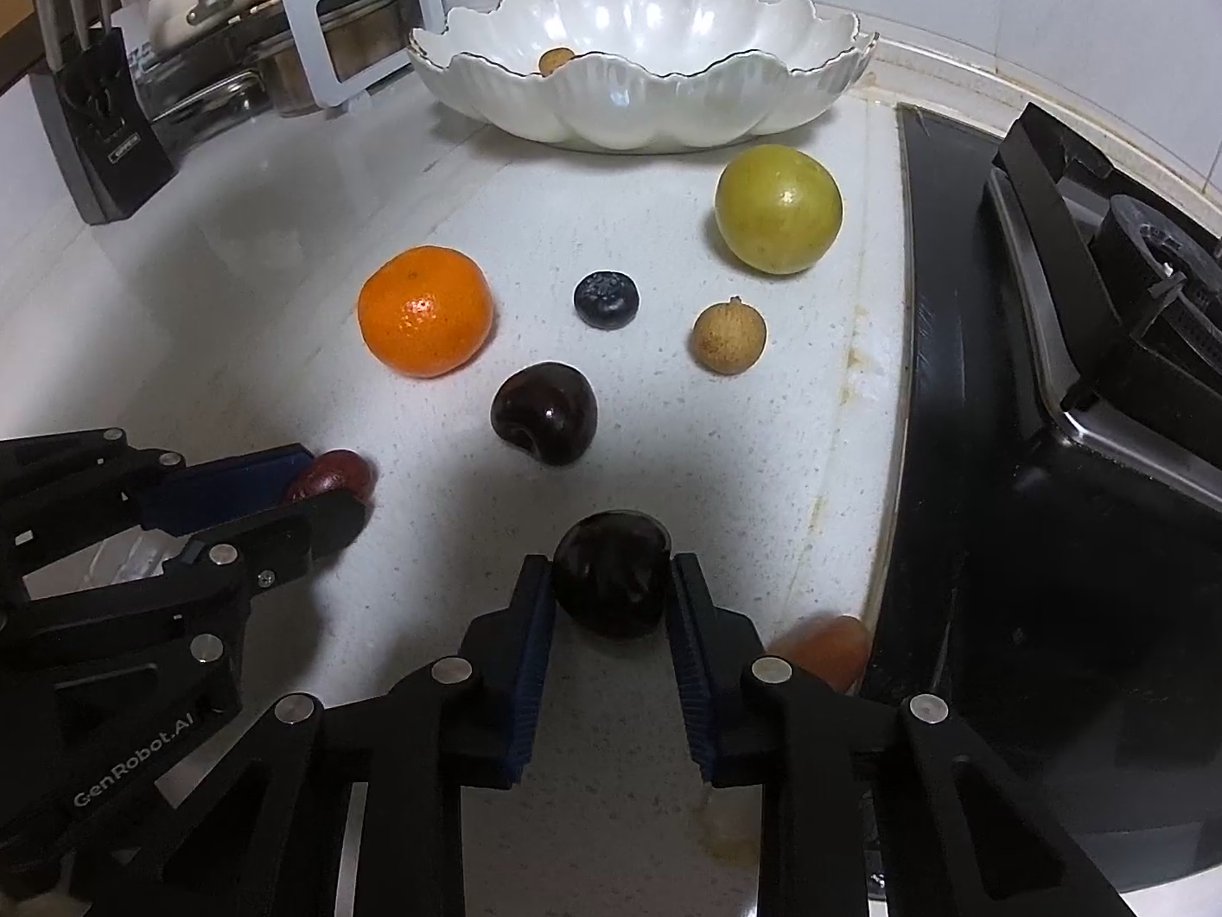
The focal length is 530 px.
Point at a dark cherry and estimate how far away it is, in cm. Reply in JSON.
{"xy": [613, 586], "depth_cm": 10.7}
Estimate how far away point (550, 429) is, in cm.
13.8
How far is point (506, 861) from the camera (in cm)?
9.0
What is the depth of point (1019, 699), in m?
0.092
